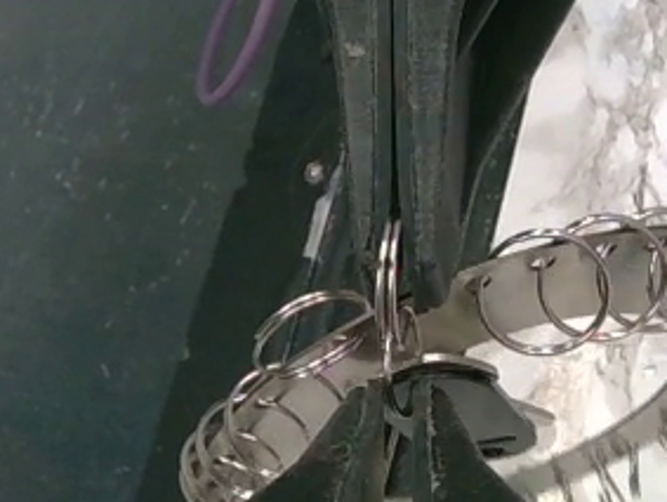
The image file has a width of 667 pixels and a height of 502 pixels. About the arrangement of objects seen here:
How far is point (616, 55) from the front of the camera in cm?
46.3

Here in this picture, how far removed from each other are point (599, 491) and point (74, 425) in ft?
0.926

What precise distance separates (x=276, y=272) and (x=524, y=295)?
0.350m

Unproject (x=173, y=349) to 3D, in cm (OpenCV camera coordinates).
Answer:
(-8.4, 5.3, 50.2)

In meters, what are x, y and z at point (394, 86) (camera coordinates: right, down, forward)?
(0.009, -0.024, 0.136)

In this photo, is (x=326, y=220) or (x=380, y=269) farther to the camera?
(x=326, y=220)

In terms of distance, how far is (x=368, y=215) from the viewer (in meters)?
0.139

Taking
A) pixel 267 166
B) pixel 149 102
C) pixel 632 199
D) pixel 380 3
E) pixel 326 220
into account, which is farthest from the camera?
pixel 149 102

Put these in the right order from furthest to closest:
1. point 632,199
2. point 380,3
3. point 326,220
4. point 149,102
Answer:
point 149,102 > point 326,220 > point 632,199 > point 380,3

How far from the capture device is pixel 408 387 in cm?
14.7

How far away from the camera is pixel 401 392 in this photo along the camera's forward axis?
147 millimetres

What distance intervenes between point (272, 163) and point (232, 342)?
0.343 feet

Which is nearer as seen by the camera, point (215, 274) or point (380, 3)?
point (380, 3)

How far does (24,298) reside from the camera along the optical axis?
56.2 centimetres

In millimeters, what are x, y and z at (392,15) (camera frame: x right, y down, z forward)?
(9, -34, 135)

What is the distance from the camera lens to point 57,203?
1.912ft

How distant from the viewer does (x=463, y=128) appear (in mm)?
148

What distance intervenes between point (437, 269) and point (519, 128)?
34.6cm

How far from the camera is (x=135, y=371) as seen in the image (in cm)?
50.7

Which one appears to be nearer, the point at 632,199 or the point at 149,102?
the point at 632,199

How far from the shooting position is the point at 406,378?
5.82 inches

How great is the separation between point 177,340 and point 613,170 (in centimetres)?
24.3

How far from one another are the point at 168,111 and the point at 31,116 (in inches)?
4.24
